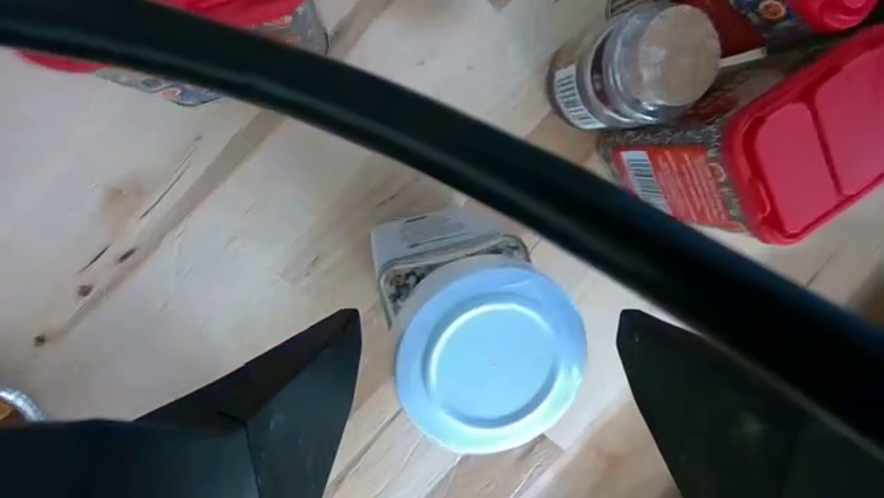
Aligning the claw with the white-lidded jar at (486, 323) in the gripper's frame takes 0.1 inches to the left and 0.3 inches up.
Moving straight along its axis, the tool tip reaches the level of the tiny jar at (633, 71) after 2.4 inches.
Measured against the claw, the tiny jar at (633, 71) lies right.
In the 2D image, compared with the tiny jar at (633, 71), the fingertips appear lower.
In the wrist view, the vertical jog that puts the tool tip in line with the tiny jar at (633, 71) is 2.3 inches up.
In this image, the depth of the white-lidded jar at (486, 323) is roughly 3.8 inches.
